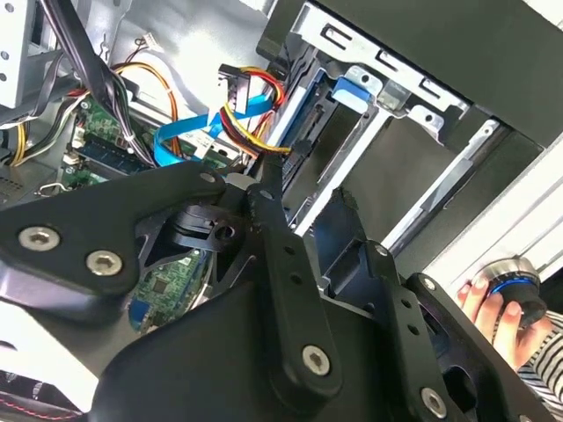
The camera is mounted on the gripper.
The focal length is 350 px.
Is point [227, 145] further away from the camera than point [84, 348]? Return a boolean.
true
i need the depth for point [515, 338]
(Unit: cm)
38.1
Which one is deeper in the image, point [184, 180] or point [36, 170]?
point [36, 170]
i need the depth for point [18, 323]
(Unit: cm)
6.1
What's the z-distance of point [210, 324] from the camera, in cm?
6.9
